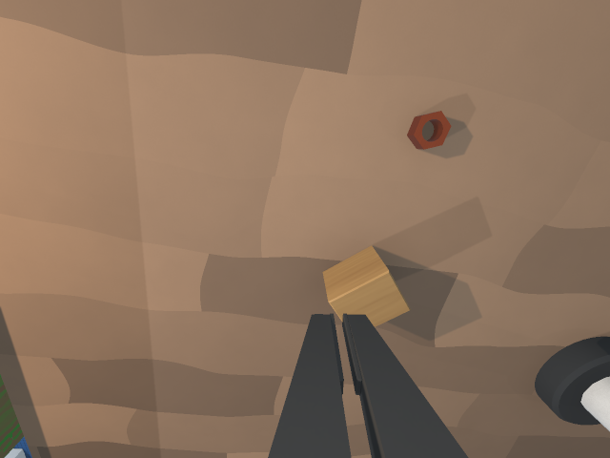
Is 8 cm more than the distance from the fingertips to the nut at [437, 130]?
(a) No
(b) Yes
(a)
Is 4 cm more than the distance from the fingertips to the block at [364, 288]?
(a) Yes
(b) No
(b)
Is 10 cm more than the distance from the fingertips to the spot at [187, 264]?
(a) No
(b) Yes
(a)
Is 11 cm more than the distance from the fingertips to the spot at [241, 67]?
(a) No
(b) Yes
(a)
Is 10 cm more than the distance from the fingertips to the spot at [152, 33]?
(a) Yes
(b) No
(b)
